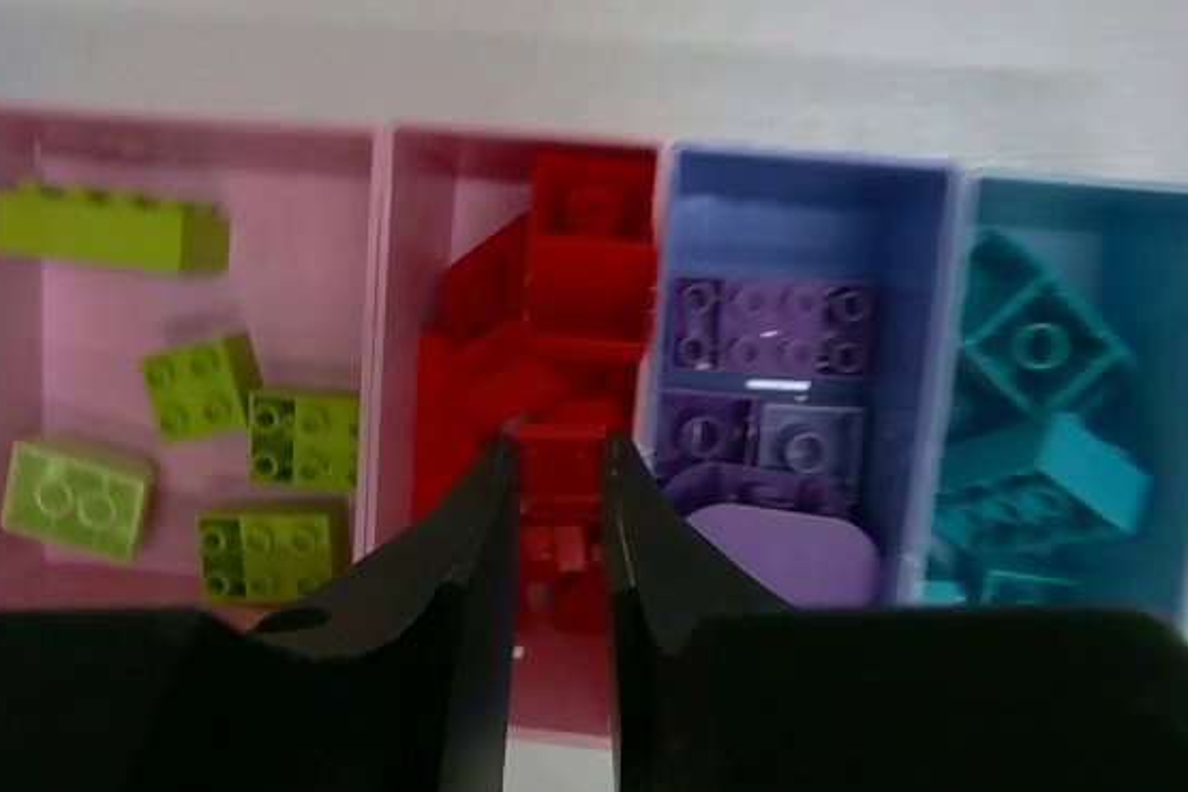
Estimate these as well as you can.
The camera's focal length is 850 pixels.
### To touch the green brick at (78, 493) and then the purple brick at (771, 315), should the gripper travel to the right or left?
right

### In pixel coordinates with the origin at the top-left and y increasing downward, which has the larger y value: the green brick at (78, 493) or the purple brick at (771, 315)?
the green brick

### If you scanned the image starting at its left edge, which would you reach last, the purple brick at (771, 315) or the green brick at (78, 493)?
the purple brick

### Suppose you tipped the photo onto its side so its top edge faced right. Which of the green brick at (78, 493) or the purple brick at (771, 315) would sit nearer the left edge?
the green brick

